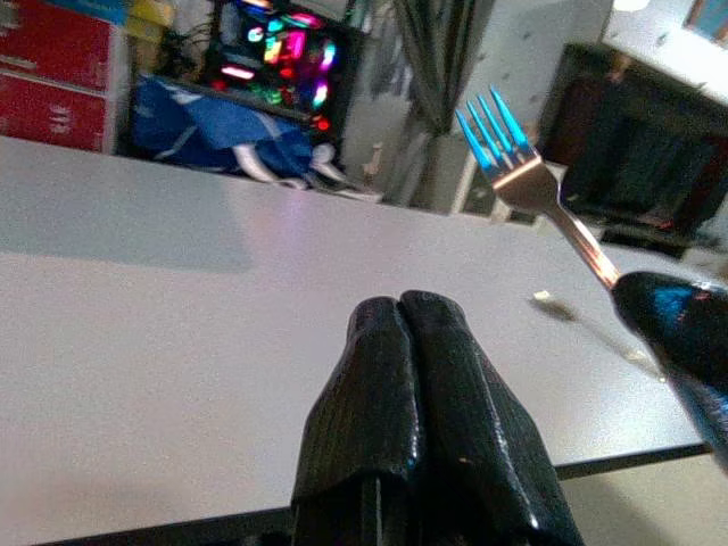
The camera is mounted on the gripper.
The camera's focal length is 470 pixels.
The Euclidean distance from the surface at [41, 266] to the surface at [645, 444] measures 478 mm.
The surface at [461, 390] and the surface at [523, 451] are 11 mm apart.
The estimated distance from the surface at [642, 445] to the surface at [190, 491] is 322 mm.
Of the two, the surface at [523, 451] and the surface at [642, 445], the one nearest the camera is the surface at [523, 451].
The camera's distance to the surface at [43, 74] comes out to 627 mm.
